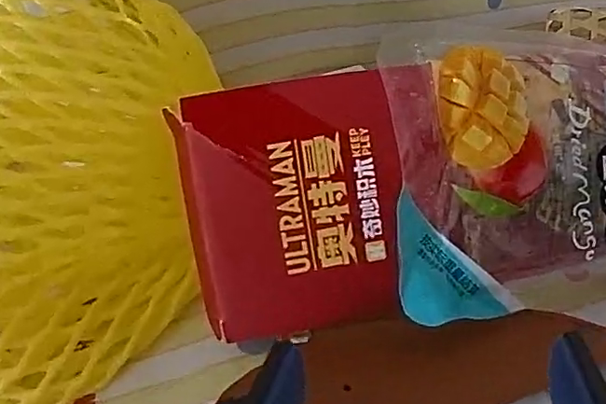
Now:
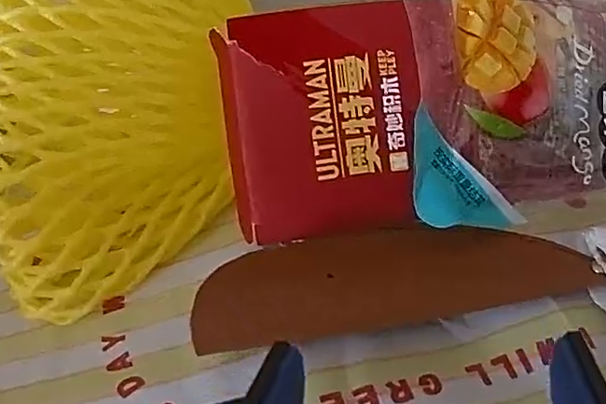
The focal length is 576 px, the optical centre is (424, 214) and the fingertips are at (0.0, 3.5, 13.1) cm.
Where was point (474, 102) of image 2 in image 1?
[462, 181]
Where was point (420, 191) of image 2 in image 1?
[406, 285]
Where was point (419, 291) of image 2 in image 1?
[406, 398]
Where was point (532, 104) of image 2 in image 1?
[527, 179]
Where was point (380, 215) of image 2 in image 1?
[360, 312]
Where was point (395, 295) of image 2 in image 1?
out of view
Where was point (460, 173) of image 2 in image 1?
[450, 261]
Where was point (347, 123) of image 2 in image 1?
[317, 212]
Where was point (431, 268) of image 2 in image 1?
[420, 371]
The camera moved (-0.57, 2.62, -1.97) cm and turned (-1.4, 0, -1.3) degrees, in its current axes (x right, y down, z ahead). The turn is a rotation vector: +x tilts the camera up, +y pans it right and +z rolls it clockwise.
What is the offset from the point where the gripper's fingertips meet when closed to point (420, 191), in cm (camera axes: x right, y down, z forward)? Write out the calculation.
Same point in image 1: (406, 285)
Lens distortion: small
With the camera's turn undone = (406, 285) rotated by (1.4, 0, 1.3) degrees = (405, 270)
Shift in y = 270 − 191 = 79 px
Pixels from centre = 270 − 214 = 56 px
Depth = (focal length × move down − pixels from centre × move ahead) ÷ shift = (576 × 2.62 − 56 × (-1.97)) ÷ 79 = (1509.12 − (-110.32)) ÷ 79 = 1619.44 ÷ 79 = 20.5 cm
Right of the camera = (x − centre x) × depth ÷ focal length = (420 − 424) × 20.5 ÷ 576 = -0.1 cm
Down from the camera = (y − centre y) × depth ÷ focal length = (191 − 214) × 20.5 ÷ 576 = -0.8 cm
Offset = (right, down, depth) − fingertips = (-0.1, -0.8, 20.5) − (0.0, 3.5, 13.1) = (-0.1, -4.3, 7.4) cm
Would closing now pinch that exact spot? no
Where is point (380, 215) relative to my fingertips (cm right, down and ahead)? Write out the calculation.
Same point in image 1: (360, 312)
Lens distortion: small
With the camera's turn undone = (360, 312) rotated by (1.4, 0, 1.3) degrees = (358, 296)
Shift in y = 296 − 215 = 81 px
Pixels from centre = 296 − 214 = 82 px
Depth = (focal length × move down − pixels from centre × move ahead) ÷ shift = (576 × 2.62 − 82 × (-1.97)) ÷ 81 = (1509.12 − (-161.54)) ÷ 81 = 1670.66 ÷ 81 = 20.6 cm
Right of the camera = (x − centre x) × depth ÷ focal length = (380 − 424) × 20.6 ÷ 576 = -1.6 cm
Down from the camera = (y − centre y) × depth ÷ focal length = (215 − 214) × 20.6 ÷ 576 = 0.0 cm
Offset = (right, down, depth) − fingertips = (-1.6, 0.0, 20.6) − (0.0, 3.5, 13.1) = (-1.6, -3.5, 7.5) cm
Would closing now pinch that exact spot? no
